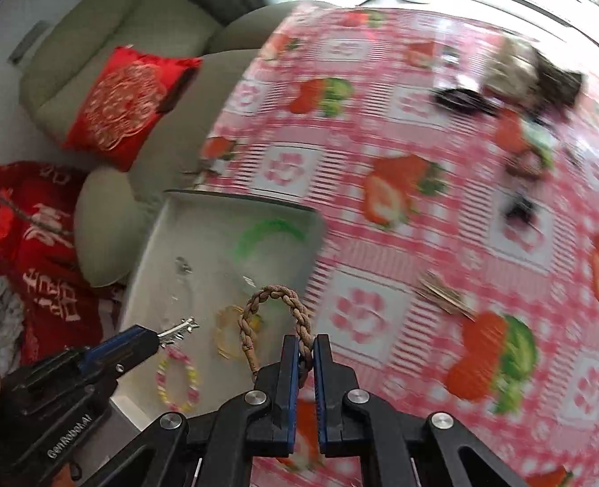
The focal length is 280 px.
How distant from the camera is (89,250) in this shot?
0.544 meters

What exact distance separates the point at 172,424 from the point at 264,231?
8.98 inches

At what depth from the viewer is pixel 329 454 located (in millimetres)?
56

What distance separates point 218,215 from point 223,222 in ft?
0.046

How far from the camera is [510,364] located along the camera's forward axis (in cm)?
16.1

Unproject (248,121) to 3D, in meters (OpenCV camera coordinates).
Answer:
(-0.072, -0.176, 0.360)

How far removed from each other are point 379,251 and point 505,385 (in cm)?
16.7

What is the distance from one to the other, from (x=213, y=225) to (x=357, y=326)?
192 millimetres

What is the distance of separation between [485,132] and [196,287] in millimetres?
363

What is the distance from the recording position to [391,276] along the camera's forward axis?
0.733ft

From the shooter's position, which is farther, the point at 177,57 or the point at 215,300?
the point at 177,57

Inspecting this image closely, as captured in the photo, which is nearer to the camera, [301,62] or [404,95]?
[404,95]

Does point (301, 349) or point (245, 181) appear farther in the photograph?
point (245, 181)

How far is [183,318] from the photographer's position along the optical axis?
0.912 ft

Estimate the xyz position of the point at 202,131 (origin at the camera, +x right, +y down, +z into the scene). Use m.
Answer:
(-0.214, -0.253, 0.550)

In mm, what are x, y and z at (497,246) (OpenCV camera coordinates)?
(174, -2, 196)

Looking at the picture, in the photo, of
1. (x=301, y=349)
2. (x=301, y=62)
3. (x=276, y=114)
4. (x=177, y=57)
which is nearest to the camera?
(x=301, y=349)

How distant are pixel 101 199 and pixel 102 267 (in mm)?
212

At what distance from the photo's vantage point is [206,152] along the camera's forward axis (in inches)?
14.06

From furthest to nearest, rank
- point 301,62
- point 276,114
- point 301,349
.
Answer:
point 301,62 → point 276,114 → point 301,349

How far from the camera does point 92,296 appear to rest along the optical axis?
71.5cm

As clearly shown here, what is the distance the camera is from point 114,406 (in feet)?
0.813

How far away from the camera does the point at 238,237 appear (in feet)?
0.937
